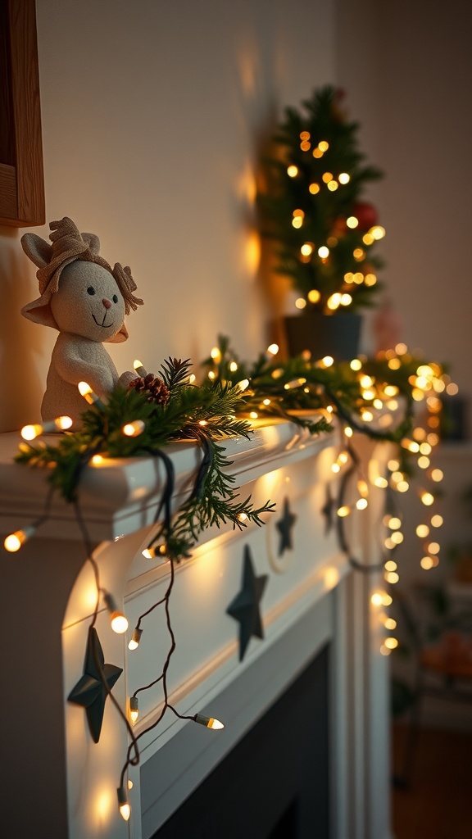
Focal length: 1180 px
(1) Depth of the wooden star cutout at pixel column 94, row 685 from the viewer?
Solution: 4.2 feet
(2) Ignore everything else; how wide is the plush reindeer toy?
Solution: 0.4 feet
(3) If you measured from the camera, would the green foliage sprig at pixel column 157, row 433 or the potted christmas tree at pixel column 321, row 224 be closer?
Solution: the green foliage sprig
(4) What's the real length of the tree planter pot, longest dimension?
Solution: 0.4 feet
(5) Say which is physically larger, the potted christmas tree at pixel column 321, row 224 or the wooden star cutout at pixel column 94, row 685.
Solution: the potted christmas tree
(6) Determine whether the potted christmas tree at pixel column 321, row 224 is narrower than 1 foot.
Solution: yep
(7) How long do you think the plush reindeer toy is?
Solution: 0.7 feet
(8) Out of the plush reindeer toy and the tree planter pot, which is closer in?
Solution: the plush reindeer toy
